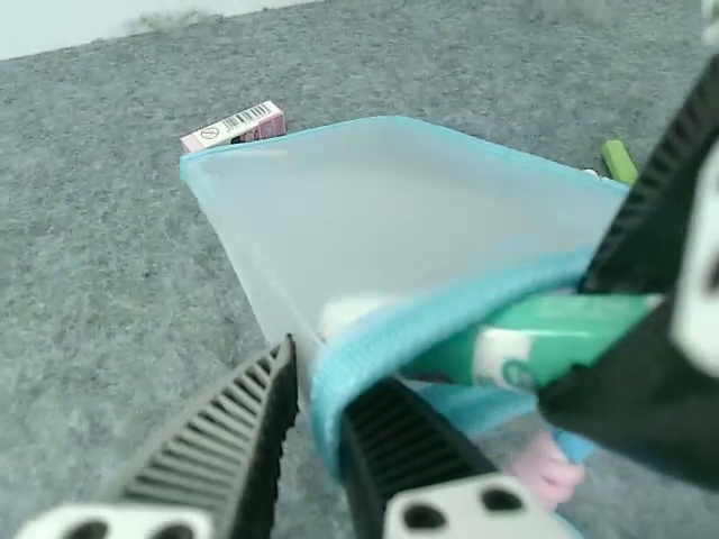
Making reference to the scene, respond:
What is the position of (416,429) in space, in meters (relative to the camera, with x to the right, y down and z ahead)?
(0.011, 0.028, 0.088)

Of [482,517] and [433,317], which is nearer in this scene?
[482,517]

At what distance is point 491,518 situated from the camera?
0.068 meters

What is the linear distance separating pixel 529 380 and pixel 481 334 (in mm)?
12

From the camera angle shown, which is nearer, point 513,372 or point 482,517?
point 482,517

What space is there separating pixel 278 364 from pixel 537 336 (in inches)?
2.14

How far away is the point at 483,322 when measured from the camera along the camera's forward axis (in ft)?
0.329

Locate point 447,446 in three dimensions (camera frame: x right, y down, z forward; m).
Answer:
(0.016, 0.029, 0.084)

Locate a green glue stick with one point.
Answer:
[551, 335]

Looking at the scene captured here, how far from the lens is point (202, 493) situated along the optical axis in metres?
0.076

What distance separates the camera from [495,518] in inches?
2.66

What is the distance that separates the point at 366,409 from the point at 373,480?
0.053 feet

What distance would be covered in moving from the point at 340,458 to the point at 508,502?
32 mm

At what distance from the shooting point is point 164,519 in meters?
0.069

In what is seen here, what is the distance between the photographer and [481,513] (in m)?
0.068

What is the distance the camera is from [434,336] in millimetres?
98

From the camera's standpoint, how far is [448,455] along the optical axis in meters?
0.082
